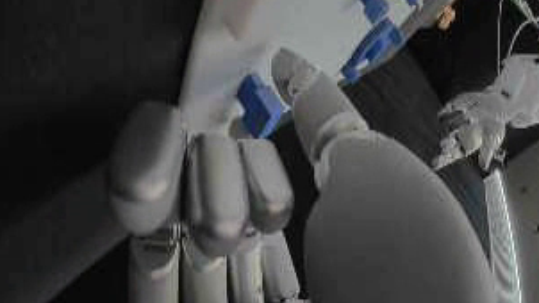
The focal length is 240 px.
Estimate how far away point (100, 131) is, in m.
0.078
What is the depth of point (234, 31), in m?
0.073
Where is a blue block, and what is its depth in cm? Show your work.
Pixel: (263, 107)
Opposite edges: (240, 90), (275, 125)
Apparent size = √((275 − 240)² + (125 − 90)²) = 49 px
Physical size ≈ 2.6 cm
Distance from the camera = focal length × physical size / apparent size = 240 × 2.6 / 49 = 12.7 cm
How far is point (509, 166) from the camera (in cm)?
226.2
